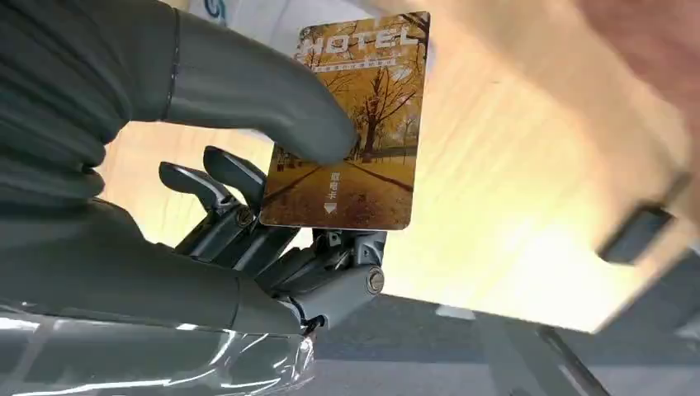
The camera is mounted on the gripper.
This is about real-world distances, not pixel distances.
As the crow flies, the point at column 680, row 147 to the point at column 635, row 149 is 2.4 inches.
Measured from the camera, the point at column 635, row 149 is 12.5 inches away.
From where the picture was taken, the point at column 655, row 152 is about 13.0 inches away.
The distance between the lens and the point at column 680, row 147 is 13.2 inches.
